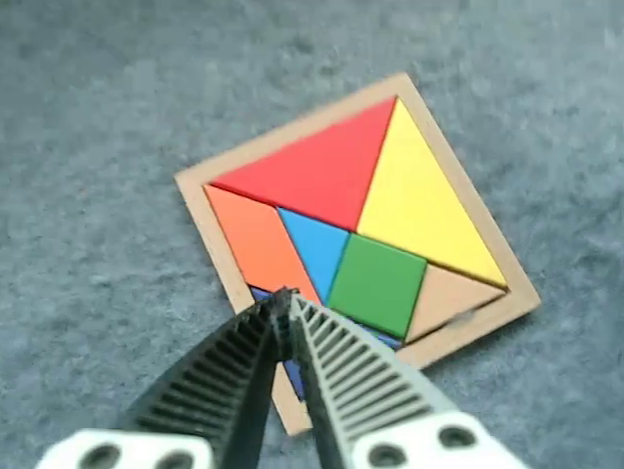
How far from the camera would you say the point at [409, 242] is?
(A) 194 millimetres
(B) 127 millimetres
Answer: A
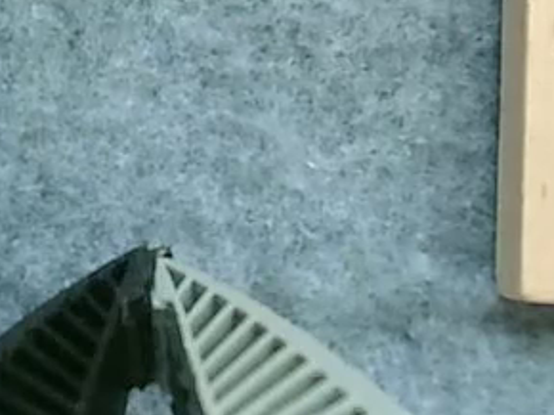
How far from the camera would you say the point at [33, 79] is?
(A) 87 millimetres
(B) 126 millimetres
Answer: B
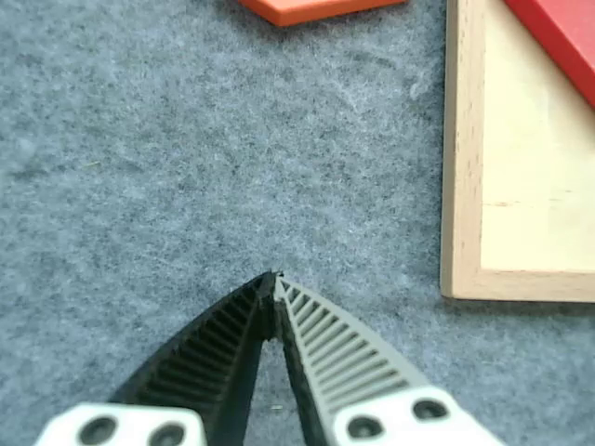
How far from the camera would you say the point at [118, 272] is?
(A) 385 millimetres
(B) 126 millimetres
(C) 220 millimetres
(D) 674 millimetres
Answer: B
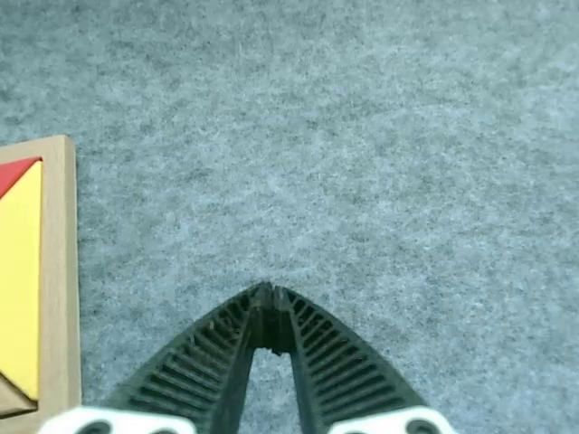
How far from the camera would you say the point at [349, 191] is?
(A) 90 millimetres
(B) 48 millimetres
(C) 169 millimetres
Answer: C
